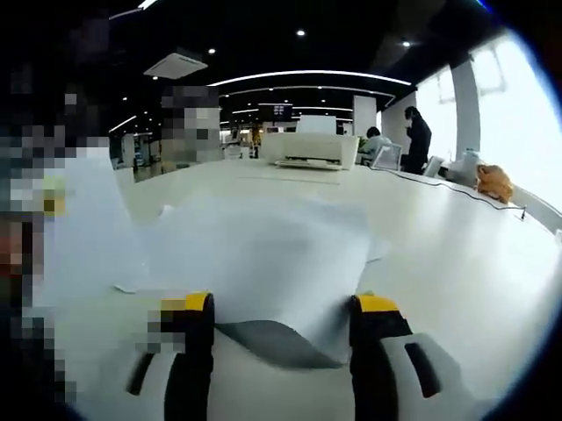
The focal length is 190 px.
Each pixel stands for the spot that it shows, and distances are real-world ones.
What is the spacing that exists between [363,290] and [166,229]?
24.4 cm

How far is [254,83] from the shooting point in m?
4.41

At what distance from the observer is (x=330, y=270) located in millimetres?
152

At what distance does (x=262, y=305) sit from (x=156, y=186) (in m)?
0.54

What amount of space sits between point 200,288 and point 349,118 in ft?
20.98

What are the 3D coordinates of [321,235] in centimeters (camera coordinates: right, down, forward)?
(4.7, 2.6, 21.2)

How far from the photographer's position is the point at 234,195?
368mm

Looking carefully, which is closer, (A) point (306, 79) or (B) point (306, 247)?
(B) point (306, 247)

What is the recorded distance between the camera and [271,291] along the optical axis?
130 millimetres

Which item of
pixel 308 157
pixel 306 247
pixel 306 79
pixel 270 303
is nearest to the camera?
pixel 270 303

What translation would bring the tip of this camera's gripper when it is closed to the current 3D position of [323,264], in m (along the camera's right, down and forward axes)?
(0.027, -0.009, 0.033)

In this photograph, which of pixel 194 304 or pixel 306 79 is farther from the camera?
pixel 306 79

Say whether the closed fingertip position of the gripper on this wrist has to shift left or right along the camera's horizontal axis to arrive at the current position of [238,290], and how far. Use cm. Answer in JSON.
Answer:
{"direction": "left", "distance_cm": 4.4}

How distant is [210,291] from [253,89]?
20.134ft

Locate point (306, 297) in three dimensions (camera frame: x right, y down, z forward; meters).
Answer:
(0.018, 0.061, 0.123)

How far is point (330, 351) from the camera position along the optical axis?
81 mm

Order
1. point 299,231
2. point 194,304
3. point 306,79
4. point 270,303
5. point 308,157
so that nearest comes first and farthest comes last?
point 194,304, point 270,303, point 299,231, point 308,157, point 306,79

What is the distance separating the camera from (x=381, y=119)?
214.10 inches

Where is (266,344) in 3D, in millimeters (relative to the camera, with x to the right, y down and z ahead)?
(-9, 76, 87)

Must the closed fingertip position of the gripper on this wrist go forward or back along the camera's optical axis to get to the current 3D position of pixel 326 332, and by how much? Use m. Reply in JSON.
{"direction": "back", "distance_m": 0.034}

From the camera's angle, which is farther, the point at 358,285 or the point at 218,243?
the point at 218,243

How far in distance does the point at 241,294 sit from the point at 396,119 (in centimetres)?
623.5

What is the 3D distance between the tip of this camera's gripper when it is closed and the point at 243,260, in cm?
6.2

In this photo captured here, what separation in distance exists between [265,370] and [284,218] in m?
0.20

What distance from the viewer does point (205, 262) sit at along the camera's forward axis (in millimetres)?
159

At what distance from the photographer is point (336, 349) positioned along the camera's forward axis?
81 millimetres

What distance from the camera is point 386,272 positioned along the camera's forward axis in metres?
0.14
